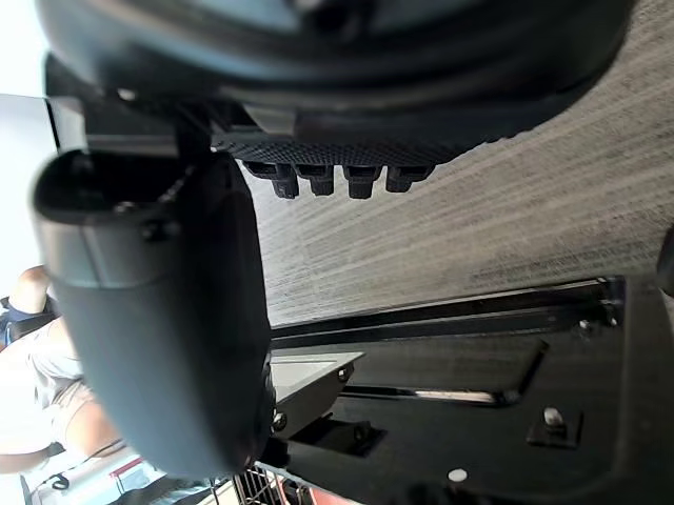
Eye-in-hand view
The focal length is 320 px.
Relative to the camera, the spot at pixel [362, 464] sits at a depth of 9 cm.
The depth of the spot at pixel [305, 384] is 14 cm.
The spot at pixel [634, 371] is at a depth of 10 cm.
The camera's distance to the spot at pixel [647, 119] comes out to 45 cm.
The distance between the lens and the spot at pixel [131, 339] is 5 cm.
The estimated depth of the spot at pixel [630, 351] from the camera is 11 cm.
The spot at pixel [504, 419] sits 10 cm from the camera.
